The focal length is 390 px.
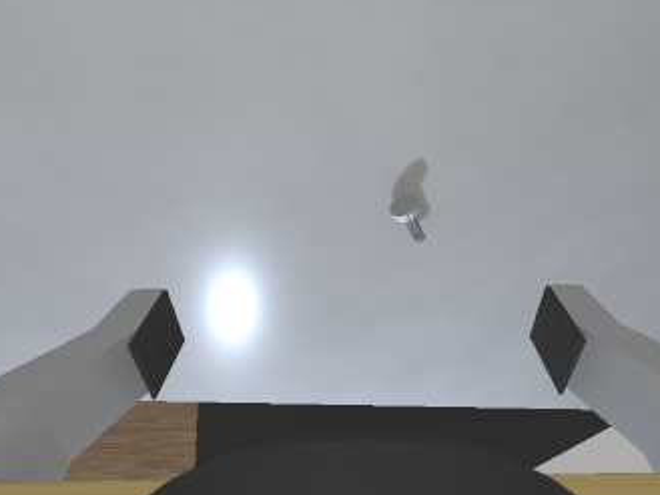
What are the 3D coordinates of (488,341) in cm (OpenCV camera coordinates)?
(13.3, 7.8, 31.1)

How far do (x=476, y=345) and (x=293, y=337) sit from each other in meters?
0.156

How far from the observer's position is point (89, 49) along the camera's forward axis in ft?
0.427

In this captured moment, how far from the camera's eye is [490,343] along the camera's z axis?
31.4cm

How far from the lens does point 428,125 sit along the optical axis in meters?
0.167

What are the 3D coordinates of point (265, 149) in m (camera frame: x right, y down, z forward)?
(-0.024, -0.039, 0.162)

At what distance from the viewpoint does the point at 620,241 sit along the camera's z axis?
0.819 feet

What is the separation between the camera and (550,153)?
0.618ft

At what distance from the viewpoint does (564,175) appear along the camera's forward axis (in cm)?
20.0

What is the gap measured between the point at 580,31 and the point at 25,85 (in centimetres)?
19.8

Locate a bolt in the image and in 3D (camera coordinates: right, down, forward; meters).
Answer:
(406, 213), at (0.037, -0.015, 0.181)

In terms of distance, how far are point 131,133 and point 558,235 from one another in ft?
0.761

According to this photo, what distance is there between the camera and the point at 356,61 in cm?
14.4

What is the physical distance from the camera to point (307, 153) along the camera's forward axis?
167mm
